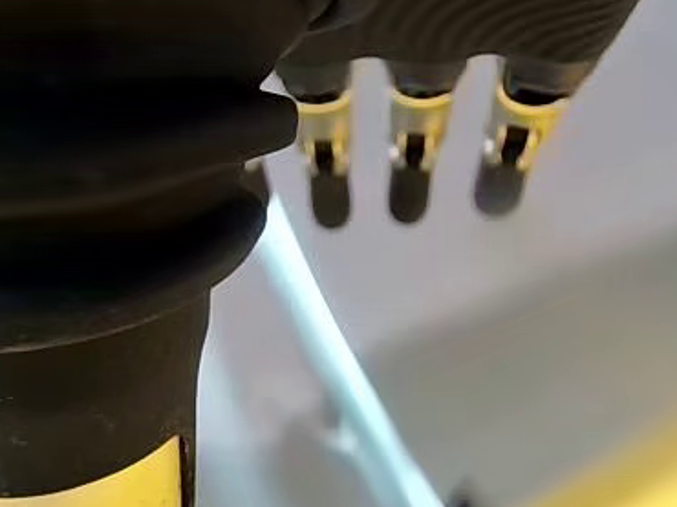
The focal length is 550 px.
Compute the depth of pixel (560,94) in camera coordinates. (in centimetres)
Estimated at 11.5 cm.
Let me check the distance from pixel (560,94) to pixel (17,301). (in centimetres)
Approximately 10.5 cm.
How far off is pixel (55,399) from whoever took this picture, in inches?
Depth: 2.5 in.
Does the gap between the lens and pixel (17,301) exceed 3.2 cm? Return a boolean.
True
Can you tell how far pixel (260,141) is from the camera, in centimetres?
It's 6.4 cm away.
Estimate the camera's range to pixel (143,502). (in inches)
3.0 in, roughly.
